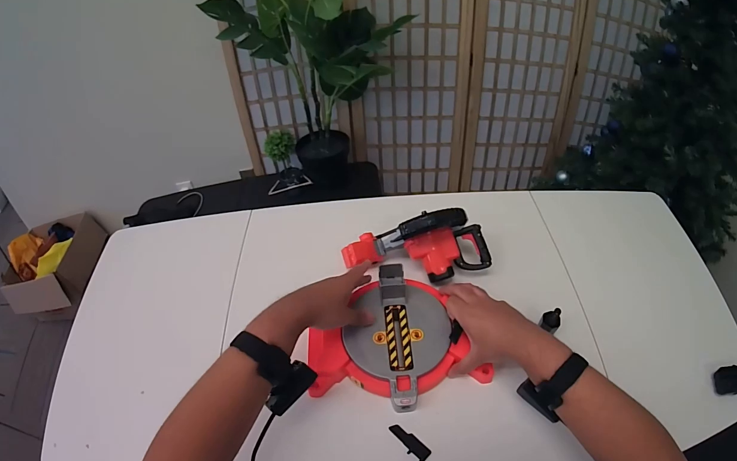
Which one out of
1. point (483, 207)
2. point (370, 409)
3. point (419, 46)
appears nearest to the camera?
point (370, 409)

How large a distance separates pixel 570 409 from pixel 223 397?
0.363 metres

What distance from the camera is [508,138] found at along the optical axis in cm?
130.2

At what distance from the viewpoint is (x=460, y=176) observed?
4.629 ft

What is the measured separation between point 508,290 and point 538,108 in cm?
95.3

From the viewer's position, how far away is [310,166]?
1223mm

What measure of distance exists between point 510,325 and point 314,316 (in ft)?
0.763

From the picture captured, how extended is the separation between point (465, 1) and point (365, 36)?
1.094ft

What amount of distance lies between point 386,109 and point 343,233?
0.741 meters

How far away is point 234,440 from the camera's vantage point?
1.010 ft

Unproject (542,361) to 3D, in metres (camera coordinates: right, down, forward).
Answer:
(0.193, 0.142, 0.357)

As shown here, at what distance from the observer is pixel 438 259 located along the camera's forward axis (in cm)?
57.3

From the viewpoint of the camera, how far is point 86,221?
1405mm

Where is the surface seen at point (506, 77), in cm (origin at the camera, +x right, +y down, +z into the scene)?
(46.5, -54.1, 113.1)

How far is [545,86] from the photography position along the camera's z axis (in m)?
1.152

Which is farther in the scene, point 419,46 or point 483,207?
point 419,46

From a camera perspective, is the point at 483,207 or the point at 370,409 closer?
the point at 370,409

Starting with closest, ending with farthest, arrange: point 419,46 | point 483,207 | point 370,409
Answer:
1. point 370,409
2. point 483,207
3. point 419,46

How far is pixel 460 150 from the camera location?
52.53 inches

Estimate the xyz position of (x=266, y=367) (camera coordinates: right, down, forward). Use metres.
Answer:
(-0.107, 0.138, 0.350)

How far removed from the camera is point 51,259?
1248mm

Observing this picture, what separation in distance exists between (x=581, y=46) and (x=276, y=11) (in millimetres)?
1013

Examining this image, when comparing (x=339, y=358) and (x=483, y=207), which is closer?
(x=339, y=358)
